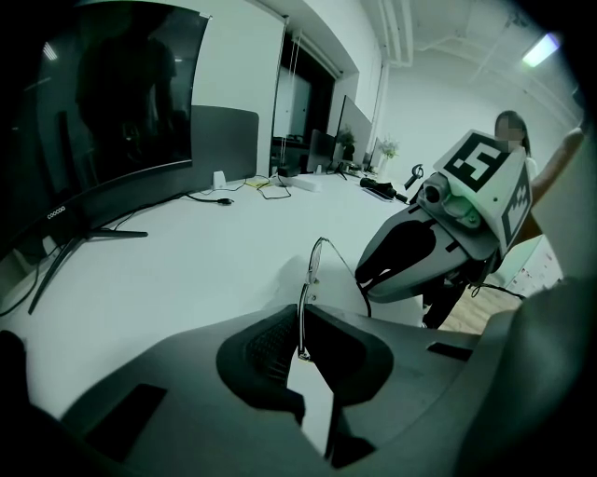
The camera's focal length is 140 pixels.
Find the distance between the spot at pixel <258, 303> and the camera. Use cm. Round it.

16 cm

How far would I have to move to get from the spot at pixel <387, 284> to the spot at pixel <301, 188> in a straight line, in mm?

494 mm

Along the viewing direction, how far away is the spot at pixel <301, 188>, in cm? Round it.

54 cm

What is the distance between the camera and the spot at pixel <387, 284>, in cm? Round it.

12 cm

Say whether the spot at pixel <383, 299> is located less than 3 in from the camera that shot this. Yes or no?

No

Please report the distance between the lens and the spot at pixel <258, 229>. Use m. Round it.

0.28 m

